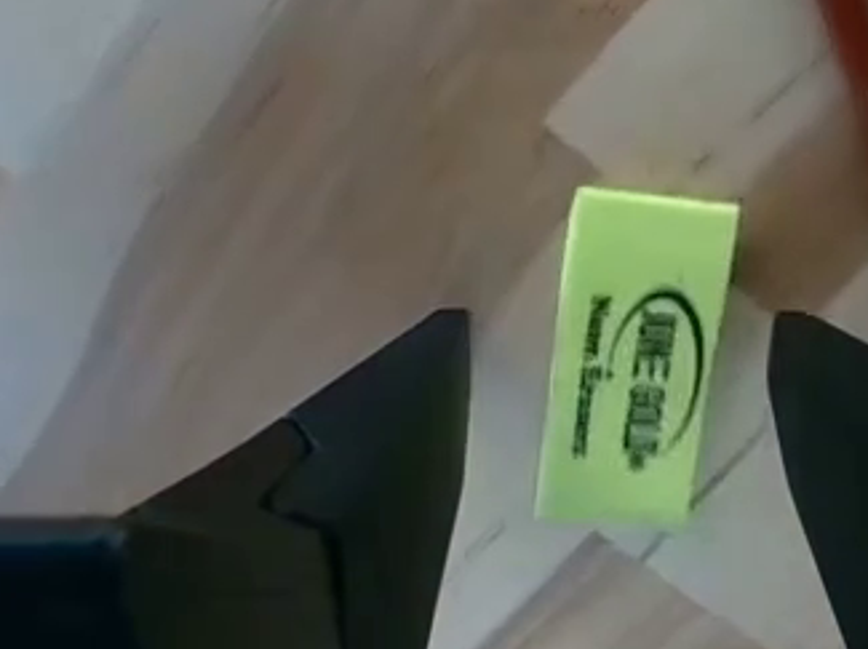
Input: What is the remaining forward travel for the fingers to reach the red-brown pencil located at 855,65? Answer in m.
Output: 0.006 m
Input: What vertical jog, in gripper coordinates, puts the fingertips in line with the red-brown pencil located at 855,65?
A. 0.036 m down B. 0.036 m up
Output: B
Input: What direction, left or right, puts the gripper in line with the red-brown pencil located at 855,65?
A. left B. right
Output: B
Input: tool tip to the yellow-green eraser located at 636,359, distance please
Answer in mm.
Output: 2 mm
